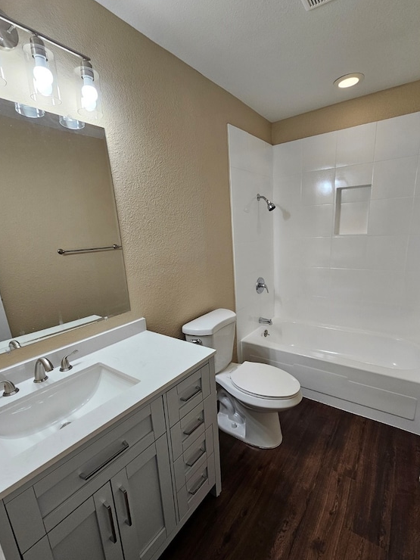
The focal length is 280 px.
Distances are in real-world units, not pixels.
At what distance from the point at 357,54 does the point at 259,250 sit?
4.74 ft

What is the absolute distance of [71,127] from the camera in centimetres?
125

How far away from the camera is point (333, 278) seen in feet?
8.41

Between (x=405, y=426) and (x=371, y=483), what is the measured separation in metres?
0.57

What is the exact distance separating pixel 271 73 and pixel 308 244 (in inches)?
54.3

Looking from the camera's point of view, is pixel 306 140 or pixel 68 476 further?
pixel 306 140

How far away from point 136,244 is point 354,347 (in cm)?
211

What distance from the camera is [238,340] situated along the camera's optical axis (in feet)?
7.81

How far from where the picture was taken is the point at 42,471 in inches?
27.5

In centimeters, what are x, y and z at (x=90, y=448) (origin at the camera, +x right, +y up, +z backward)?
(-35, -50, -81)

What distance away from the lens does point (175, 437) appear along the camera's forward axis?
3.60ft

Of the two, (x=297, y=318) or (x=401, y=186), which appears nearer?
(x=401, y=186)

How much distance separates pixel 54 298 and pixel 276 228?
2.17 meters

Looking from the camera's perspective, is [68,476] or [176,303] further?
[176,303]

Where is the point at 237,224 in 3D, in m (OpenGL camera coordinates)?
(0.22, 0.44, -2.24)

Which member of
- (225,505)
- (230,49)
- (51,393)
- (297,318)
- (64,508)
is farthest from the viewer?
(297,318)

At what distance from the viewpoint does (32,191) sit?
3.77 feet

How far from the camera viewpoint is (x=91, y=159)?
1.33 m

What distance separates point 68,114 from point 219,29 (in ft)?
2.84

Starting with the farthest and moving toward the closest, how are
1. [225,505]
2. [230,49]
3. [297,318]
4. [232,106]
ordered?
[297,318] > [232,106] > [230,49] > [225,505]

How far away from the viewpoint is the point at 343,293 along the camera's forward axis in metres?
2.53

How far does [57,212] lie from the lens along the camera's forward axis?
1227 millimetres

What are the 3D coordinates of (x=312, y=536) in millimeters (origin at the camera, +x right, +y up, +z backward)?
(475, -1181, -1192)
